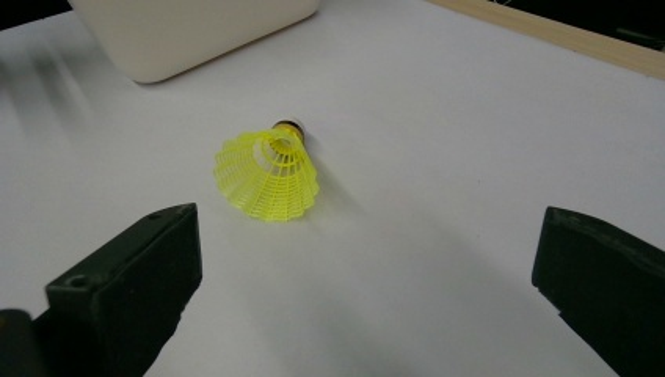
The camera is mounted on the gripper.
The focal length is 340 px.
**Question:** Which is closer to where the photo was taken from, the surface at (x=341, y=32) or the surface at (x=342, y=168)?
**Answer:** the surface at (x=342, y=168)

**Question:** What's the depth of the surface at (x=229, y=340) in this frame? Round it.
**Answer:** 18 centimeters

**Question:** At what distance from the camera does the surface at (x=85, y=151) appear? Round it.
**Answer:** 29 centimeters

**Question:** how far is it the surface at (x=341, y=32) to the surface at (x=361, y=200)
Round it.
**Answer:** 25 centimeters

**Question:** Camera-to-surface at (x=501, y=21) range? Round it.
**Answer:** 40 centimeters

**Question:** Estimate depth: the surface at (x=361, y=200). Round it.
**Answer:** 23 centimeters

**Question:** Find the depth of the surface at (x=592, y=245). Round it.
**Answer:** 7 centimeters

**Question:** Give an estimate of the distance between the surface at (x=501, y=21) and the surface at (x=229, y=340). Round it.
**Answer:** 43 centimeters

